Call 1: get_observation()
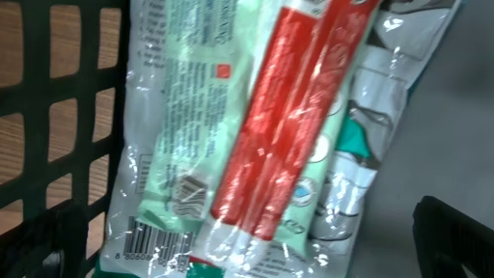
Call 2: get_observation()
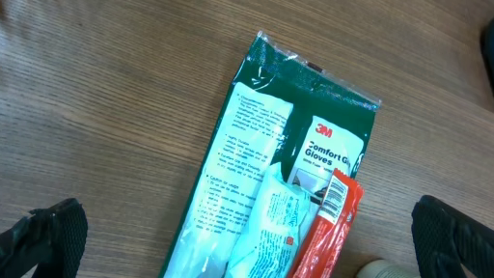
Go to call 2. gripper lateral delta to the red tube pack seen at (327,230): right 5.5 cm
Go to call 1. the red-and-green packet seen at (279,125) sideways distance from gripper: right 1.1 cm
